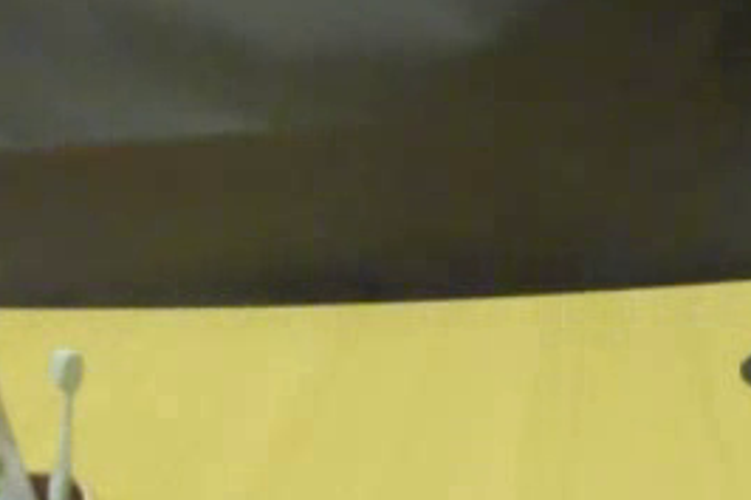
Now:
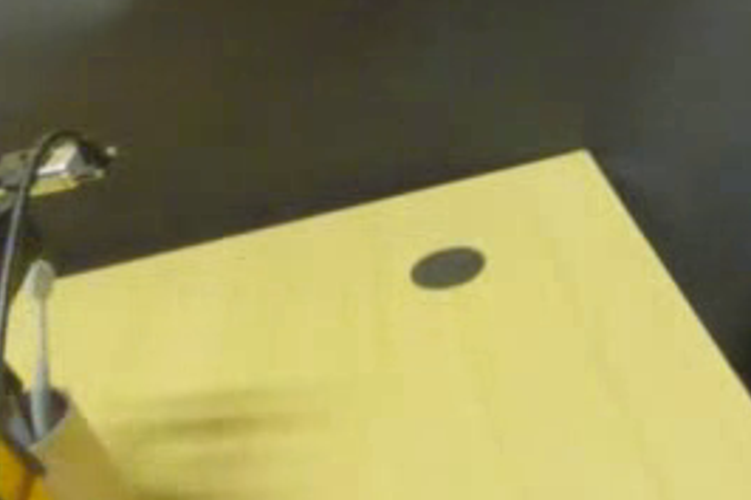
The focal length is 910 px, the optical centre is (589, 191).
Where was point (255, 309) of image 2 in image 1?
[583, 388]
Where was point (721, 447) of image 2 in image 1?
out of view
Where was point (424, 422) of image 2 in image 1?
out of view
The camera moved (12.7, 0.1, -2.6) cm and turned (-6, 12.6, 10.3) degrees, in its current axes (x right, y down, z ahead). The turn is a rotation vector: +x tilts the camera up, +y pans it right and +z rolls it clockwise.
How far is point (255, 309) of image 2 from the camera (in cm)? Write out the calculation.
In image 1: (583, 388)
Lens distortion: too large to triangulate
Depth ≈ 62.3 cm
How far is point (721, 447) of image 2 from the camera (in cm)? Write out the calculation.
In image 1: out of view, so can't triangulate
Depth ≈ 45.1 cm
